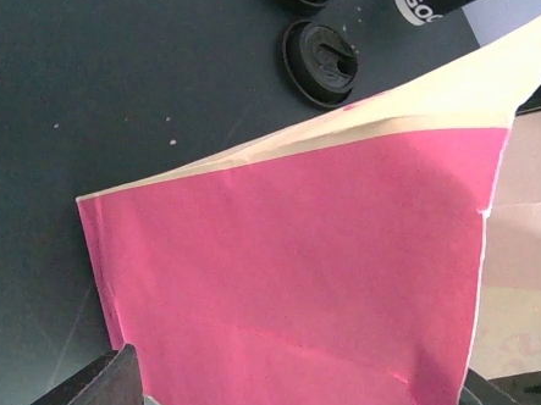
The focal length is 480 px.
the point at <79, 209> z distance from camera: 29.2 cm
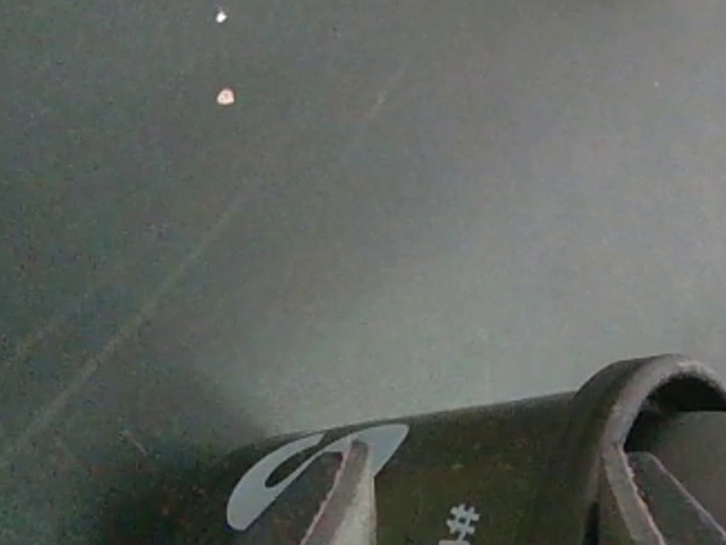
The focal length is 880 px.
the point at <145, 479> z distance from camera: 15.7 cm
